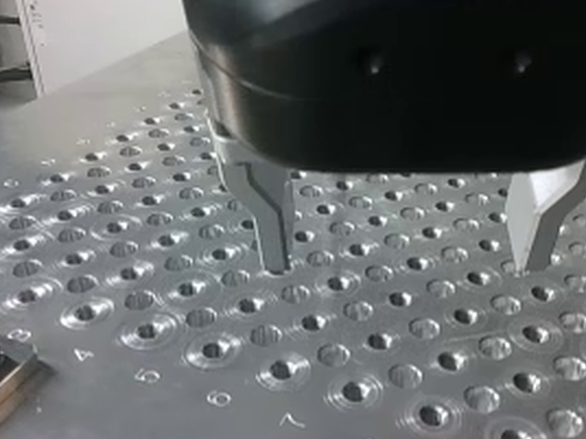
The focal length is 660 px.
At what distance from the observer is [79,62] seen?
162.0 cm

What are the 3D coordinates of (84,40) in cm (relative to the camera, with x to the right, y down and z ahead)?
(-47.4, -41.0, 158.0)

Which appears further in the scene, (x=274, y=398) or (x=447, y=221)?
(x=447, y=221)

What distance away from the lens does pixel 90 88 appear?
341 mm

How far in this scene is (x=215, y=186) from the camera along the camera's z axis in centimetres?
25.8

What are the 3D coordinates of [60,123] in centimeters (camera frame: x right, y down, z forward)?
(-10.2, -4.2, 30.5)

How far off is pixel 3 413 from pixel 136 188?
0.356ft

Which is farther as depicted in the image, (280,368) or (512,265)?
(512,265)

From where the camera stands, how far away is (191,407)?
164 mm

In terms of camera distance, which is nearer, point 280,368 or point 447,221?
point 280,368

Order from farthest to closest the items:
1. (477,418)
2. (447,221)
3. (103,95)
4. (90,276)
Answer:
(103,95)
(447,221)
(90,276)
(477,418)

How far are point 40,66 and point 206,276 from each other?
5.344 ft

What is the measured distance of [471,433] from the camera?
15.5 centimetres

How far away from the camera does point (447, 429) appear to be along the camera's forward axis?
0.156m

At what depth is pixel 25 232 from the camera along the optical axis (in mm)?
230

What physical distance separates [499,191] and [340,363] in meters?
0.115

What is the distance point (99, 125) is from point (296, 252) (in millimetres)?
131

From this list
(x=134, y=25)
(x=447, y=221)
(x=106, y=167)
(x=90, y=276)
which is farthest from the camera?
(x=134, y=25)

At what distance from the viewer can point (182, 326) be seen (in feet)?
0.619

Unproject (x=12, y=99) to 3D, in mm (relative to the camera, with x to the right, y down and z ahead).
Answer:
(-818, -352, 2042)

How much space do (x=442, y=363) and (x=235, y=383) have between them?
55mm

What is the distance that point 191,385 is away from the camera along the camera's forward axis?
170 mm

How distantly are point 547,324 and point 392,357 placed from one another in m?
0.049
